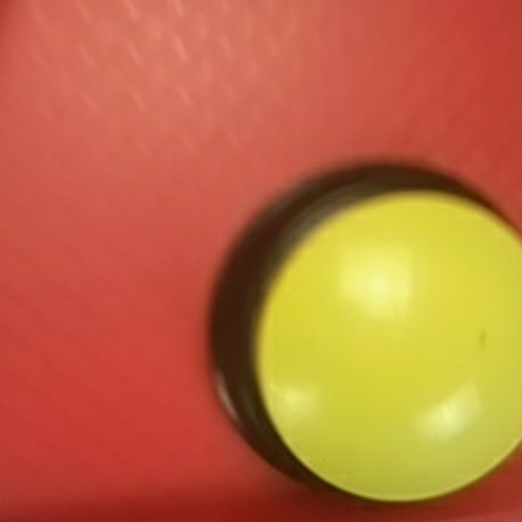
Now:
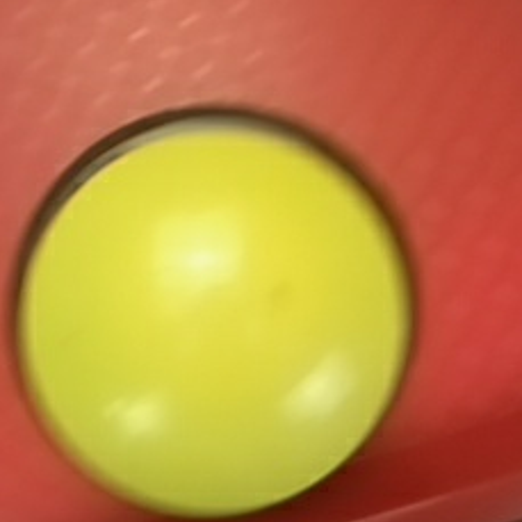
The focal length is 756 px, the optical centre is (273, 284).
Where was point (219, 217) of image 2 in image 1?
[442, 265]
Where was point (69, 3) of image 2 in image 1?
[309, 47]
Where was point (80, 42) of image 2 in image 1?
[312, 82]
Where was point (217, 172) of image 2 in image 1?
[445, 228]
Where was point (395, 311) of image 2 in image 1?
out of view
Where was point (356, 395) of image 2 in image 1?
[510, 421]
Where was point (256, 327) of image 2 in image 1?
[453, 356]
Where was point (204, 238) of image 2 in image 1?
[428, 279]
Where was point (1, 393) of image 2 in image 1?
[185, 365]
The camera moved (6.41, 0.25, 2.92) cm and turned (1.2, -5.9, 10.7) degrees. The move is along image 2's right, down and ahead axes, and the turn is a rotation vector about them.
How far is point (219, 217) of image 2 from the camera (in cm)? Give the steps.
In image 1: (442, 265)
Lens distortion: small
With the camera's turn undone = (442, 265) rotated by (-1.2, 5.9, -10.7) degrees = (520, 241)
Parallax in x = 520 - 219 = 301 px
Pixels from centre = 520 - 273 = 247 px
Depth = (focal length · move right - pixels from centre · move ahead) / parallax = (756 · 6.41 - 247 · 2.92) / 301 = (4845.96 - 721.24) / 301 = 4124.72 / 301 = 13.7 cm
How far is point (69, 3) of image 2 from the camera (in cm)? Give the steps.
In image 1: (309, 47)
Lens distortion: small
With the camera's turn undone = (309, 47) rotated by (-1.2, 5.9, -10.7) degrees = (343, 53)
Parallax in x = 343 - 69 = 274 px
Pixels from centre = 343 - 273 = 70 px
Depth = (focal length · move right - pixels from centre · move ahead) / parallax = (756 · 6.41 - 70 · 2.92) / 274 = (4845.96 - 204.4) / 274 = 4641.56 / 274 = 16.9 cm
